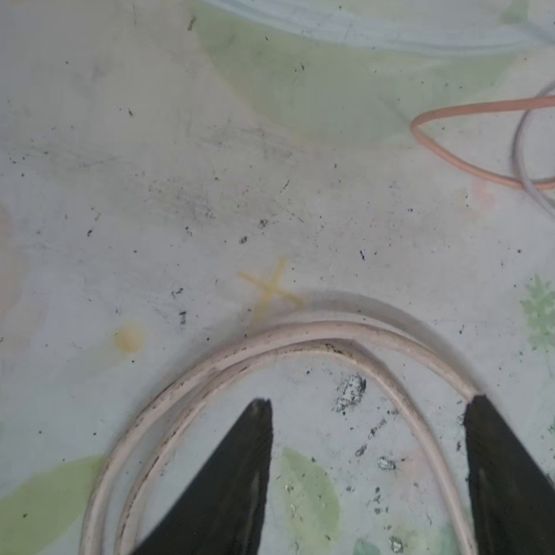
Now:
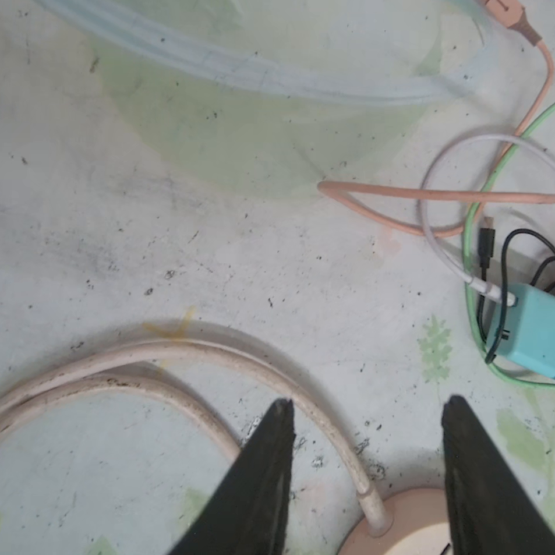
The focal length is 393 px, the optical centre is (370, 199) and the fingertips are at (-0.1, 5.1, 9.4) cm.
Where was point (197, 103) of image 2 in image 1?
[285, 56]
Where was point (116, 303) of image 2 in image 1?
[212, 250]
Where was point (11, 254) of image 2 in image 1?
[119, 201]
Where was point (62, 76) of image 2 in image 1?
[164, 35]
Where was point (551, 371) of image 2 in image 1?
out of view
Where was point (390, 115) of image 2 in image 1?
[477, 63]
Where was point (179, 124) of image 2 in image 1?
[269, 77]
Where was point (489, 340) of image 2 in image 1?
out of view
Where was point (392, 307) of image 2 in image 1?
[491, 265]
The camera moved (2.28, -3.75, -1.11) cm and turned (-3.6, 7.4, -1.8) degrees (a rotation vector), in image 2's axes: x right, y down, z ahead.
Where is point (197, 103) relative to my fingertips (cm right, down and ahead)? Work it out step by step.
Same point in image 1: (285, 56)
Lens distortion: small
Without the rotation = (285, 56) rotated by (3.6, -7.4, 1.8) degrees = (232, 18)
Parallax in y = 18 − 103 = -85 px
Pixels from centre = 18 − 199 = -181 px
Depth = (focal length × move down − pixels from centre × move ahead) ÷ parallax = (393 × (-3.75) − (-181) × (-1.11)) ÷ (-85) = (-1473.75 − 200.91) ÷ (-85) = -1674.66 ÷ (-85) = 19.7 cm
Right of the camera ≈ -8.6 cm
Down from the camera ≈ -4.5 cm
Offset = (right, down, depth) − fingertips = (-8.6, -4.5, 19.7) − (-0.1, 5.1, 9.4) = (-8.5, -9.6, 10.3) cm
Between the fingers? no
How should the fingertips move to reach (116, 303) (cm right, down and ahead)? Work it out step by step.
Same point in image 1: (212, 250)
Lens distortion: small
Without the rotation = (212, 250) rotated by (3.6, -7.4, 1.8) degrees = (149, 221)
Parallax in y = 221 − 303 = -82 px
Pixels from centre = 221 − 199 = 22 px
Depth = (focal length × move down − pixels from centre × move ahead) ÷ parallax = (393 × (-3.75) − 22 × (-1.11)) ÷ (-82) = (-1473.75 − (-24.42)) ÷ (-82) = -1449.33 ÷ (-82) = 17.7 cm
Right of the camera ≈ -11.5 cm
Down from the camera ≈ 4.4 cm
Offset = (right, down, depth) − fingertips = (-11.5, 4.4, 17.7) − (-0.1, 5.1, 9.4) = (-11.4, -0.7, 8.3) cm
Between the fingers? no
